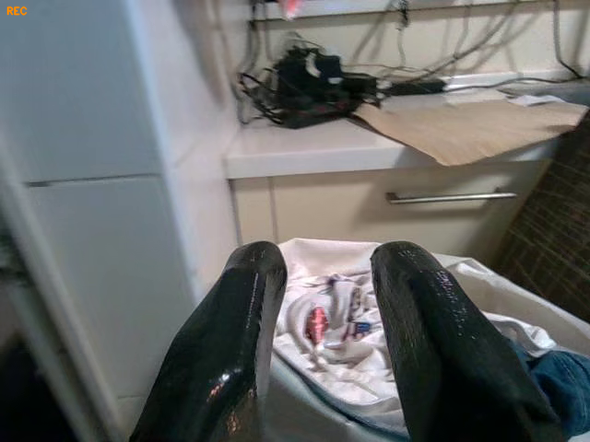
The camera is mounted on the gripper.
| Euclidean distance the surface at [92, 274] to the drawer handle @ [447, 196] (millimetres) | 502 |
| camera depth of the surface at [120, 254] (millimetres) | 345 |
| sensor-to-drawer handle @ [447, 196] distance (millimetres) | 588 |
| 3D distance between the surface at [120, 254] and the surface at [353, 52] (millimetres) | 814 |
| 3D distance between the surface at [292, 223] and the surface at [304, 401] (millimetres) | 373 |
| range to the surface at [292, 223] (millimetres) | 608 |
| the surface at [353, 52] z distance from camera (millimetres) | 938 |
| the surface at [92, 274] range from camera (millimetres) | 354 |
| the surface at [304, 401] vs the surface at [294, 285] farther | surface at [294, 285] |
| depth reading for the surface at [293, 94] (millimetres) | 826 |
